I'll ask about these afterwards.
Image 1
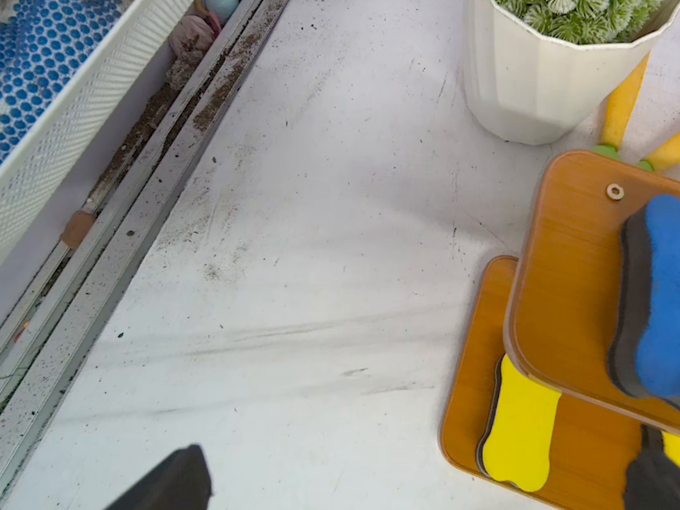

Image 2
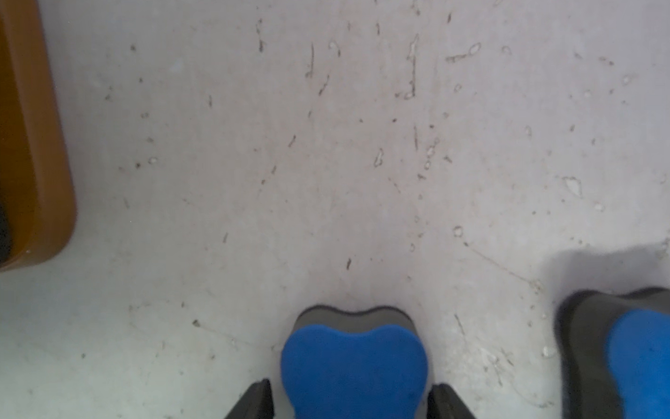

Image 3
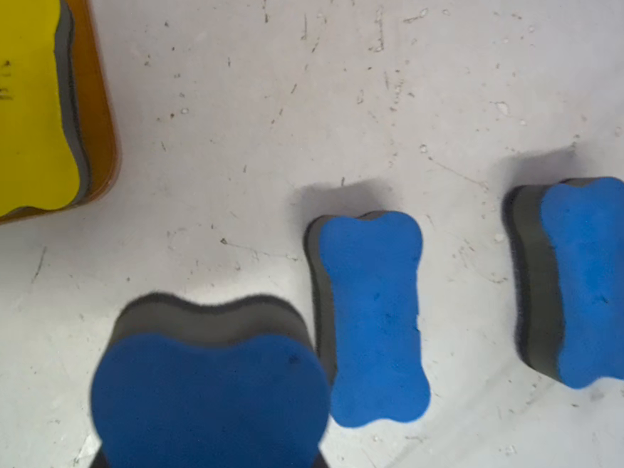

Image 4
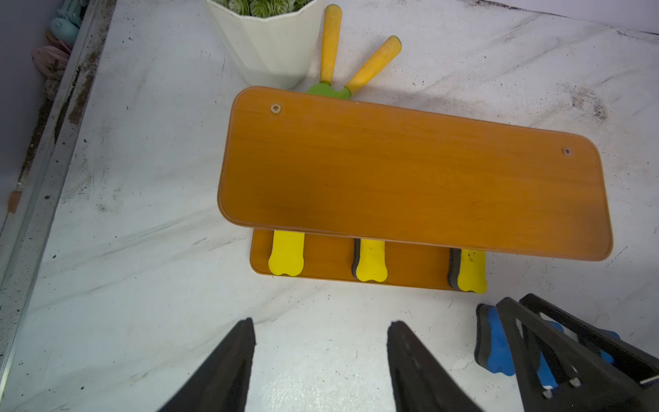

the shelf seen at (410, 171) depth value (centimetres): 17
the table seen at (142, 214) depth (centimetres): 28
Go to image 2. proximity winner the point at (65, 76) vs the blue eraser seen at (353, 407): blue eraser seen at (353, 407)
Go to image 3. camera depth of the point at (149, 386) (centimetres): 7
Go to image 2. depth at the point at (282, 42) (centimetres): 10
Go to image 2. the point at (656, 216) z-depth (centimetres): 9
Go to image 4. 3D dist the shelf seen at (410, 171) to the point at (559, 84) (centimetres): 43
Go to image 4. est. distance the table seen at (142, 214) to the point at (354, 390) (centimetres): 32
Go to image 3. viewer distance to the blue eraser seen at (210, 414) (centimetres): 7
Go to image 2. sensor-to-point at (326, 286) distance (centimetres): 10
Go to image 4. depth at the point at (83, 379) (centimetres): 24
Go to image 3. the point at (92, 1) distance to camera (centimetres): 16
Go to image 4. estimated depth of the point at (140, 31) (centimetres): 33
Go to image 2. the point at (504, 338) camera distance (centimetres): 9
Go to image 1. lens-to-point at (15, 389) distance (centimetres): 34
